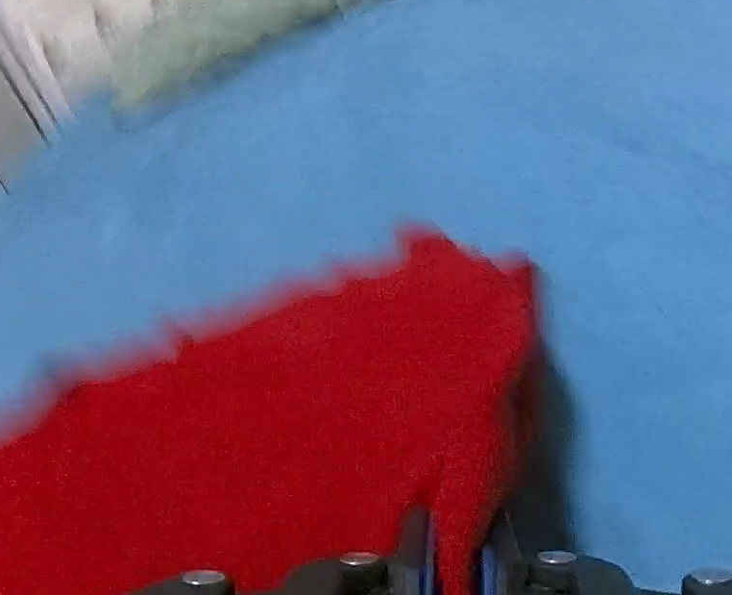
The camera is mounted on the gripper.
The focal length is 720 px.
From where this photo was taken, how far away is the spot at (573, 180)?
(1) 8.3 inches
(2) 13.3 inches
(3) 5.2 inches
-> 2
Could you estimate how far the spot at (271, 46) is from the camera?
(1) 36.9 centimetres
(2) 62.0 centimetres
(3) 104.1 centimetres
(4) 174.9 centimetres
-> 3
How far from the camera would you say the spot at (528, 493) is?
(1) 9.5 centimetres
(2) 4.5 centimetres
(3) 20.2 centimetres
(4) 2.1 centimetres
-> 3
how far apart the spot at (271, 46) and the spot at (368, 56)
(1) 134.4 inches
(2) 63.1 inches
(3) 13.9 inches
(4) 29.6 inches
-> 3
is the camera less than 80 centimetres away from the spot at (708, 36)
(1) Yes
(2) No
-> 1
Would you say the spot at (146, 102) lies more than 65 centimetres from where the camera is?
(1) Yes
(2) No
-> 1
